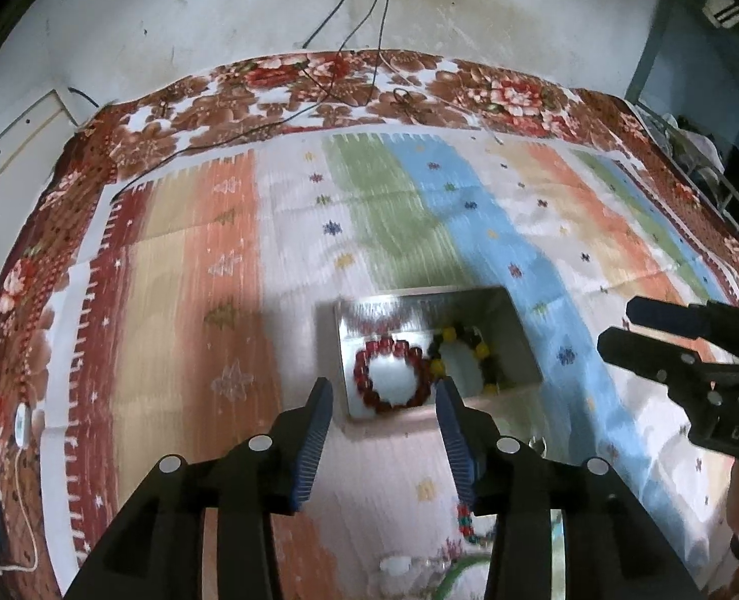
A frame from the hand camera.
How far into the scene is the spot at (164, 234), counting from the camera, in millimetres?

347 millimetres

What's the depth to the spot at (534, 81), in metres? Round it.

0.71 metres

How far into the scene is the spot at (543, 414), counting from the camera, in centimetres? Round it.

25 centimetres

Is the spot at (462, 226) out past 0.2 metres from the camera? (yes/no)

yes

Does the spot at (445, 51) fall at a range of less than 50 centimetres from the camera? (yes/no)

no

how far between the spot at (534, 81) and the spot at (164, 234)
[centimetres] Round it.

107 centimetres

